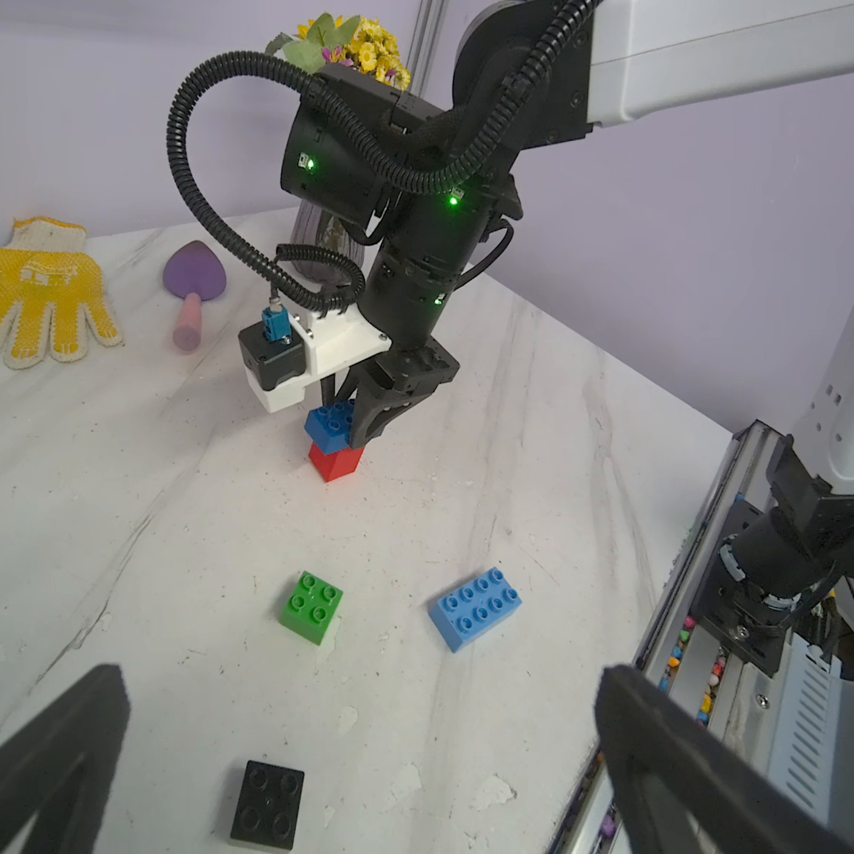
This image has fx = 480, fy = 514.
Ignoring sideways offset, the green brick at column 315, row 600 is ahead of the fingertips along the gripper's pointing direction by 18 centimetres.
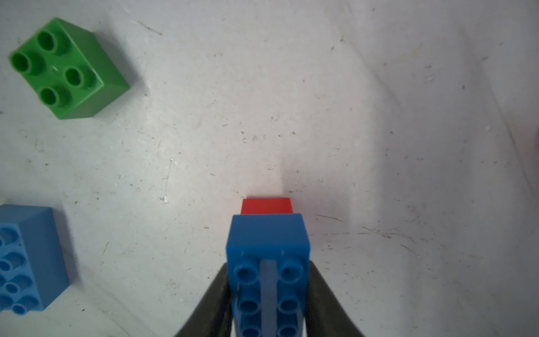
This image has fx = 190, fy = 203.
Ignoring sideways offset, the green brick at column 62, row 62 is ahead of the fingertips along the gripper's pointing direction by 4 centimetres.
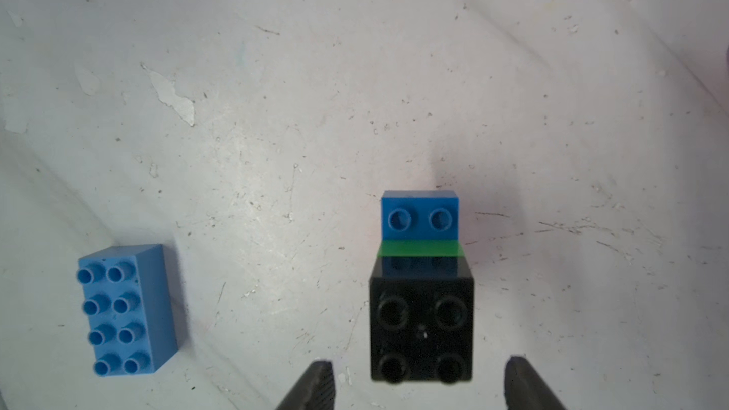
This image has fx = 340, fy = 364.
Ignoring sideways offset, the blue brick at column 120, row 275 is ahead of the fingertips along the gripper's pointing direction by 8 centimetres.
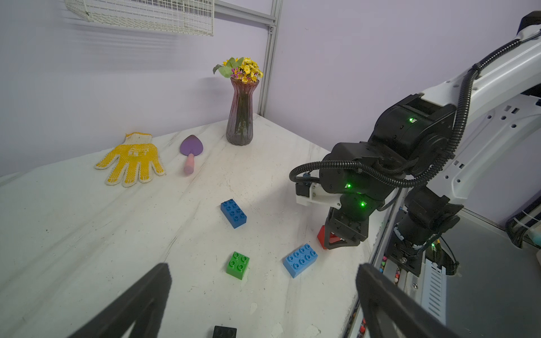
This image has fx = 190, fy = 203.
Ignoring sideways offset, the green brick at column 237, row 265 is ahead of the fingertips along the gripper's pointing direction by 17 centimetres.
